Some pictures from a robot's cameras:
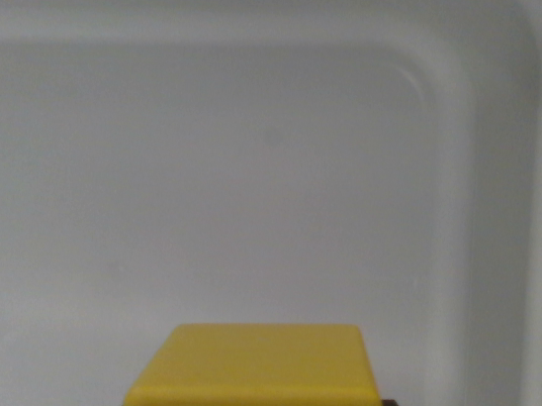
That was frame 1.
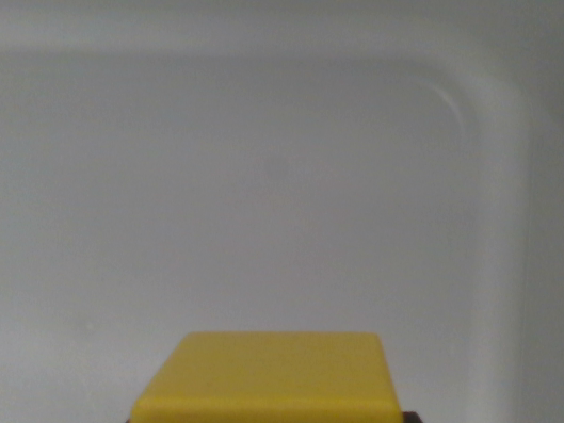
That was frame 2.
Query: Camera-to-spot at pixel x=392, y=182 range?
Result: Roughly 38 cm
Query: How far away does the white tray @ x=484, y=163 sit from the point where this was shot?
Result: Roughly 37 cm
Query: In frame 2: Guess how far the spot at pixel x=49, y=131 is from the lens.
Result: Roughly 40 cm
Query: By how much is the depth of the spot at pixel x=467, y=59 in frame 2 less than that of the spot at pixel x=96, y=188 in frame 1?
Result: 11 cm
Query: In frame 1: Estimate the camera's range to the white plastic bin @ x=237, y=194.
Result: Roughly 47 cm
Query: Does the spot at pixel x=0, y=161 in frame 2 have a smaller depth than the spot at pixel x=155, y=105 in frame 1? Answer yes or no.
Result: Yes
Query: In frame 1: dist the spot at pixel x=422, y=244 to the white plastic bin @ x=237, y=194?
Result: Roughly 14 cm
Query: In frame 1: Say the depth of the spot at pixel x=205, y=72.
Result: Roughly 46 cm
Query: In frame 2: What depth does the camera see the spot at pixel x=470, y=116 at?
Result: Roughly 37 cm
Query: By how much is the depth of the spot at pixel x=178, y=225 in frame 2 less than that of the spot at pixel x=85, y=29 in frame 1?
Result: 7 cm
